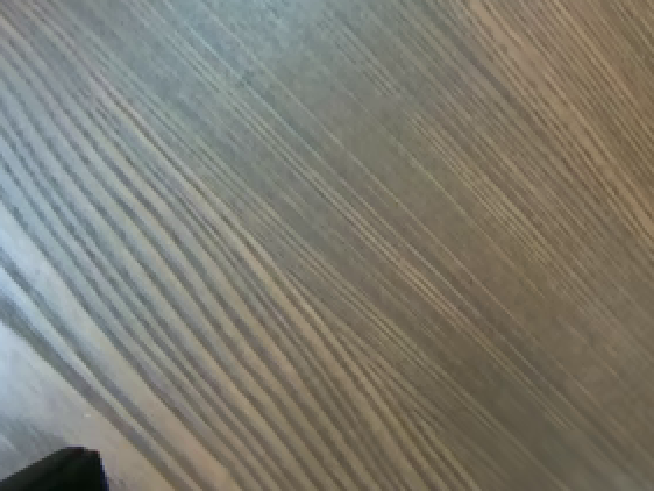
What depth would a depth sensor at the camera report for the spot at (508, 203) in centimetres?
30.5cm
Work out how far the spot at (52, 361) is from the camera's viewpoint. Answer in centimetres.
32.2cm
Check whether the distance from the camera to the spot at (438, 180) exceeds 20cm.
yes
Could you tell me how far apart the spot at (52, 361) and the spot at (524, 247) really are in centimetres?
19.2cm
Please verify whether the lens is less than 52cm from the spot at (201, 26).
yes
How far apart are the spot at (201, 26) and the spot at (473, 77) in real space, point to point in centimetres?
10.8cm
Looking at this photo, what's the depth of the spot at (524, 247) in centimetres?
30.7cm
If I'm looking through this camera, how far away is the spot at (473, 77) in centimetres?
30.0cm
